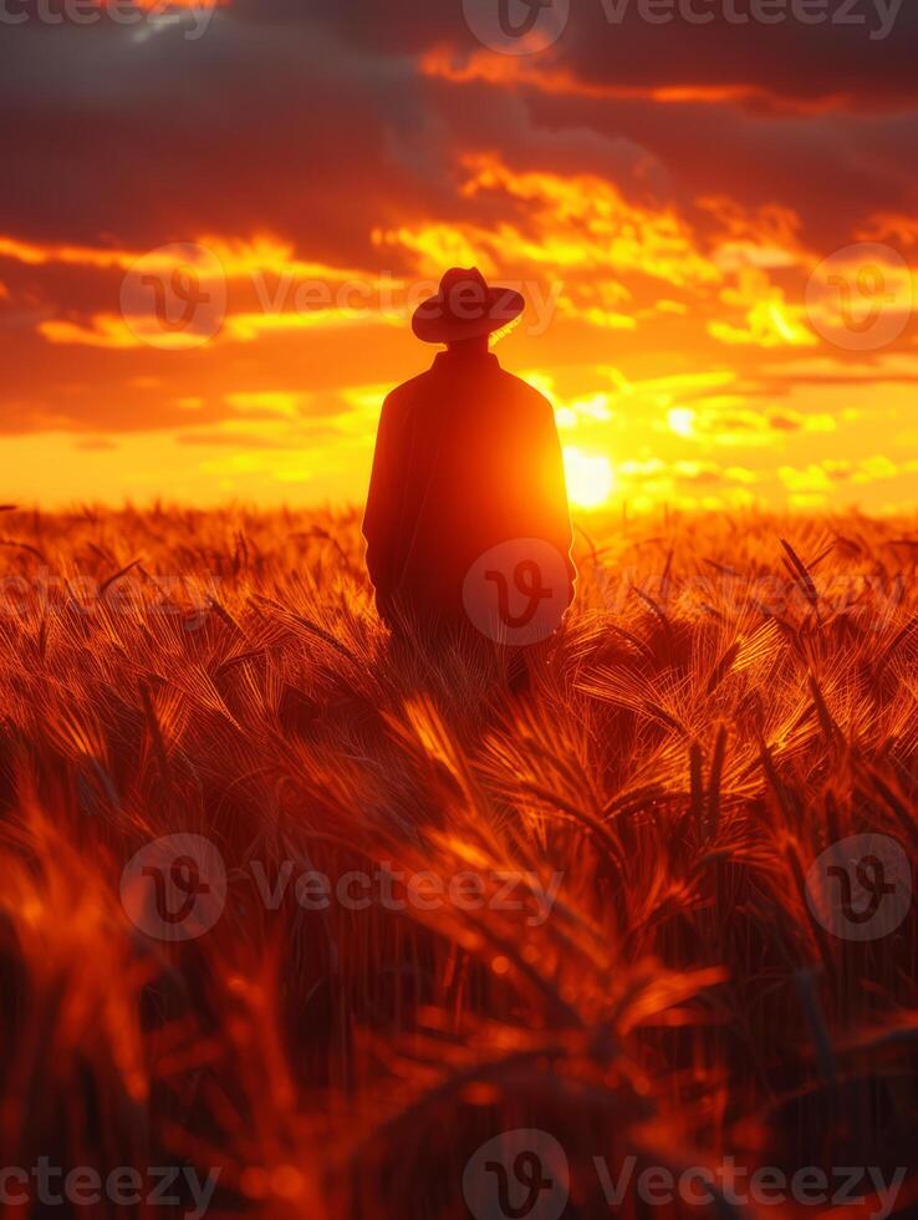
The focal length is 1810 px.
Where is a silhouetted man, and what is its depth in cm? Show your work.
Position in the image: (468, 484)
Edge pixels: (457, 268), (479, 630)
Apparent size = √((479 − 457)² + (630 − 268)²) = 363 px
True size ≈ 97.0 cm
Depth = focal length × true size ÷ apparent size = 1810 × 97.0 ÷ 363 = 483.7 cm
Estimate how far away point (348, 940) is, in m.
3.069
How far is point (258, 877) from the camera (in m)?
3.142
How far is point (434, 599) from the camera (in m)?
4.844
